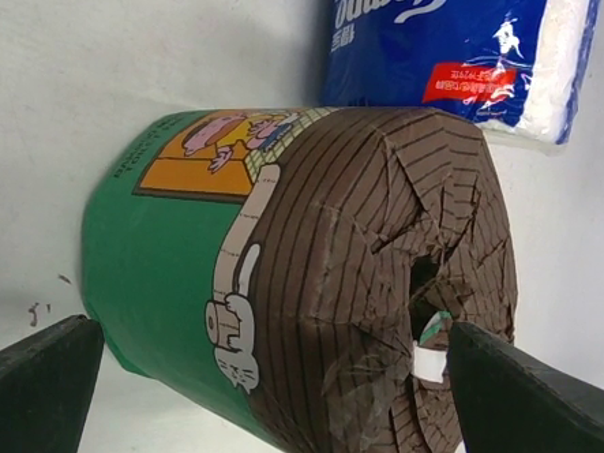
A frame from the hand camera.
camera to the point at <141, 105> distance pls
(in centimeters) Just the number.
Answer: 22.2
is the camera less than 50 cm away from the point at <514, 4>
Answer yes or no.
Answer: Yes
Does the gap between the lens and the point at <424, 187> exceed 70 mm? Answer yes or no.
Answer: Yes
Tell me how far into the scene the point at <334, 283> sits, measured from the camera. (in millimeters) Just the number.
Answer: 139
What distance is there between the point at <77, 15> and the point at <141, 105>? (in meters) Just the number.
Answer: 0.037
